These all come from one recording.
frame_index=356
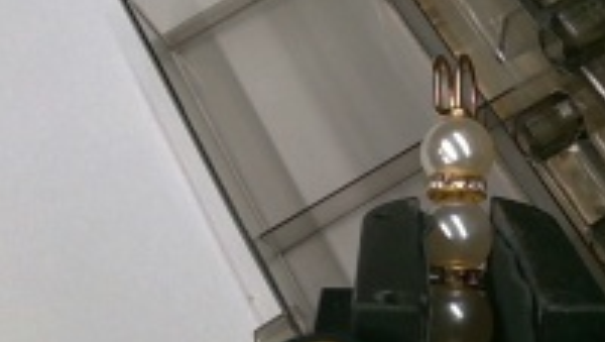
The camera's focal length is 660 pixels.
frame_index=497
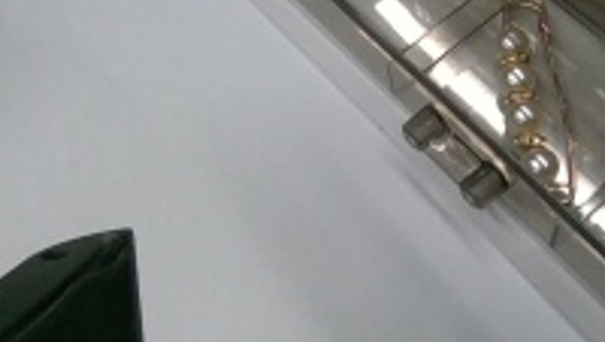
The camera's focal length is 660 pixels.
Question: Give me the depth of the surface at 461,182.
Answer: approximately 0.181 meters

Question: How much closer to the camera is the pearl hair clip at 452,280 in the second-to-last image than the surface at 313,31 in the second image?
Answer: 0.148 meters

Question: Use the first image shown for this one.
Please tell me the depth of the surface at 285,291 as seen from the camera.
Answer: approximately 0.172 meters

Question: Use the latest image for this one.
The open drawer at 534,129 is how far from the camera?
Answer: approximately 0.200 meters

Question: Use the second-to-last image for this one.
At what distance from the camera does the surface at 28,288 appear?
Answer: approximately 0.188 meters

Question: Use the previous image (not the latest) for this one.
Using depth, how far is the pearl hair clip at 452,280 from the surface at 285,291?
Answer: approximately 0.089 meters

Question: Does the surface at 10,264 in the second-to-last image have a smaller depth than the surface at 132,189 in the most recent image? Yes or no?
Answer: yes

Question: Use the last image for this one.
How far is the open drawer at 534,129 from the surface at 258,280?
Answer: approximately 0.097 meters

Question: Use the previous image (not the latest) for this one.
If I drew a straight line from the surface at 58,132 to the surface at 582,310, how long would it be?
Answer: approximately 0.172 meters

